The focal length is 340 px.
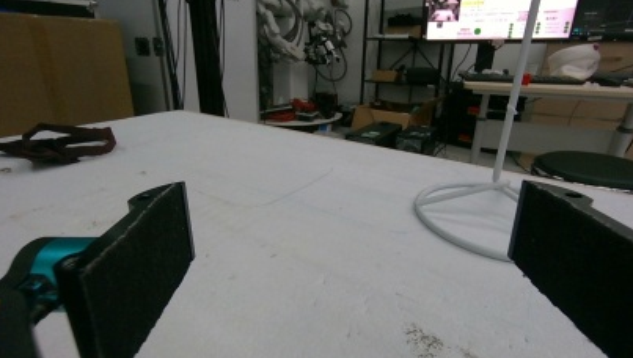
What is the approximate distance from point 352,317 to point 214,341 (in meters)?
0.07

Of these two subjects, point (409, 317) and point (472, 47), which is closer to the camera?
point (409, 317)

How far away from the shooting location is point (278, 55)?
305.3cm

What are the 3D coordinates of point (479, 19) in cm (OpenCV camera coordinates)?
(72.3, -70.6, 151.3)

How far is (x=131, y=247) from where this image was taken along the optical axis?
0.07 meters

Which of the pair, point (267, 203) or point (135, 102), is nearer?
point (267, 203)

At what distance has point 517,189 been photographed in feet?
1.12

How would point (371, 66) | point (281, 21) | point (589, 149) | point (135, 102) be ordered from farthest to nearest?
point (371, 66) > point (281, 21) > point (135, 102) > point (589, 149)

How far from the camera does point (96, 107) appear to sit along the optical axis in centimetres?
179.1

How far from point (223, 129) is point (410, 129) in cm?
154.2

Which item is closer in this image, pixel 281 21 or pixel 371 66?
pixel 281 21

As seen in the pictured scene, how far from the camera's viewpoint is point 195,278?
209mm

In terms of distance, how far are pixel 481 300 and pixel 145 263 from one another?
18.7 centimetres

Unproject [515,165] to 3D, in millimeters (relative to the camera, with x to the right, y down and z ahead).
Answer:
(1339, -89, 2292)

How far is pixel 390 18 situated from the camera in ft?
10.27

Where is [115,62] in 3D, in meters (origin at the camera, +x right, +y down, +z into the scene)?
(-1.081, -0.629, 1.820)

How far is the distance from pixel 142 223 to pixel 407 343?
0.475 ft

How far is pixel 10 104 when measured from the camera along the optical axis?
4.961ft

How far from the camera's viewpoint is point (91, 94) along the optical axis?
176.1cm

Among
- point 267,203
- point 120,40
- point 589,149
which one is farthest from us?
point 120,40

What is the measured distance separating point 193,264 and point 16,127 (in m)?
1.88

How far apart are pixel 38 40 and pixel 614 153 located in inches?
104.50

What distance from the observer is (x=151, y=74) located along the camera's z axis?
7.256 ft
